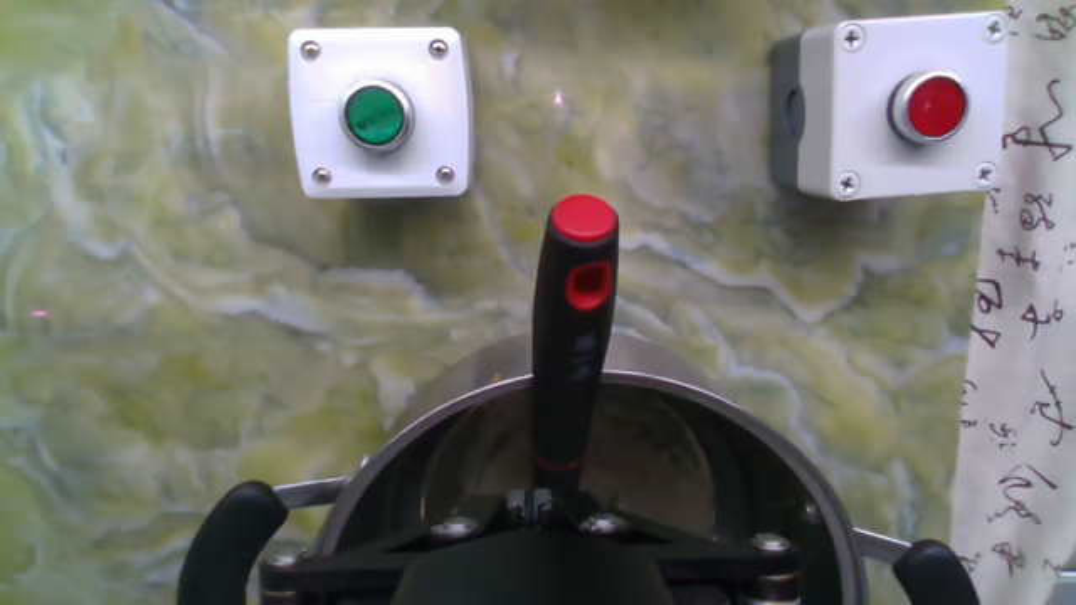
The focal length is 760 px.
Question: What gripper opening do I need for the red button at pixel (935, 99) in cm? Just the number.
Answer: 2.4

